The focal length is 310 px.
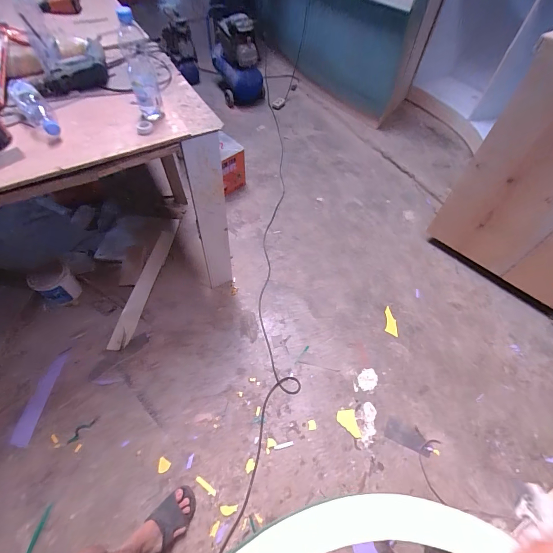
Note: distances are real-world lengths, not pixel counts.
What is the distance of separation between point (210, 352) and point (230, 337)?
0.11 metres

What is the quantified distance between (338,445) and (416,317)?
69.7cm

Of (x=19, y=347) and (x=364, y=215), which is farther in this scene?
(x=364, y=215)

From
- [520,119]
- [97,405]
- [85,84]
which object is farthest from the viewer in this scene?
[97,405]

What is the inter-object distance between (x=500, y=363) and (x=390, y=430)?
60.7 centimetres

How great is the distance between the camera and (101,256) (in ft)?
5.23

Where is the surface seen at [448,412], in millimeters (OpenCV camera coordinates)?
(697, 549, 1290)

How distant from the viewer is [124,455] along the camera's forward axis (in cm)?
116.1

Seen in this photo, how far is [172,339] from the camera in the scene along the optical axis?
1.40m

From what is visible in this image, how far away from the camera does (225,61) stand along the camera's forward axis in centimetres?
238.6

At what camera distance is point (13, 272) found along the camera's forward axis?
1554 millimetres

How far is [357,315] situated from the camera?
1.51 m

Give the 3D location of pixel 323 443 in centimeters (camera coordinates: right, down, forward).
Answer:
(17.8, 64.3, 122.0)

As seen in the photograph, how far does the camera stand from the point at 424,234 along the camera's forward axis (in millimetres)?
1813

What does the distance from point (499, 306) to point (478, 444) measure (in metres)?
0.68

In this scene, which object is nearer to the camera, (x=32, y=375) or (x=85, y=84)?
(x=85, y=84)

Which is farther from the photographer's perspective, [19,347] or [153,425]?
[19,347]

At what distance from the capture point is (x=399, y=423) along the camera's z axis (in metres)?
1.27

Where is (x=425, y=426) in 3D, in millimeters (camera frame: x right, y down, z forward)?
(587, 592, 1259)

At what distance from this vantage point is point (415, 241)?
1.79 metres

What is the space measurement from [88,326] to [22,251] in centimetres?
58.5

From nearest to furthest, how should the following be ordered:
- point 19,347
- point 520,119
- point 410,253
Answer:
point 520,119
point 19,347
point 410,253

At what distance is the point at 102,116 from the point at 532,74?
131.2cm
